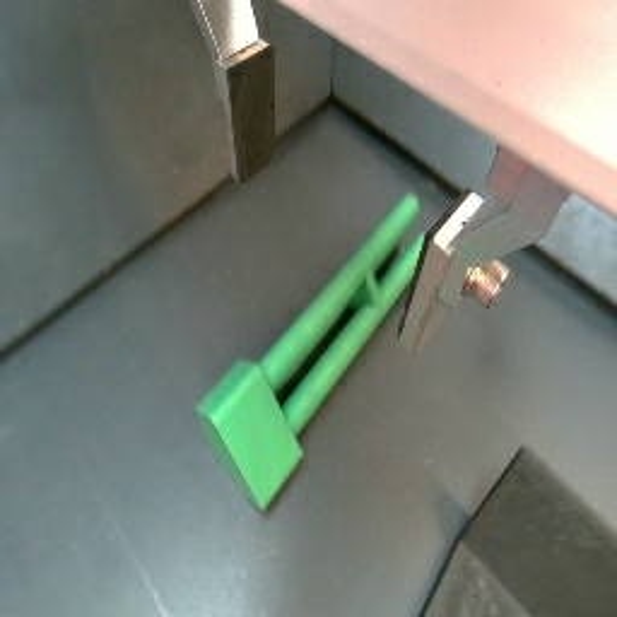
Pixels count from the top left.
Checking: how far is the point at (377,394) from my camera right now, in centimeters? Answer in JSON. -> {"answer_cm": 19.9}
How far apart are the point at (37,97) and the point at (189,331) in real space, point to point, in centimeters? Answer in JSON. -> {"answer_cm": 11.9}
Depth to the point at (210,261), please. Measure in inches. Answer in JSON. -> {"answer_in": 9.1}
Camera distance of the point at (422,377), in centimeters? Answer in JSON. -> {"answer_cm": 20.4}
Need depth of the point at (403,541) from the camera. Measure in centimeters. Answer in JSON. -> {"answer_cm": 16.8}
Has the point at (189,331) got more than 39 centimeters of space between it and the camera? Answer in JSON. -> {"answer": false}
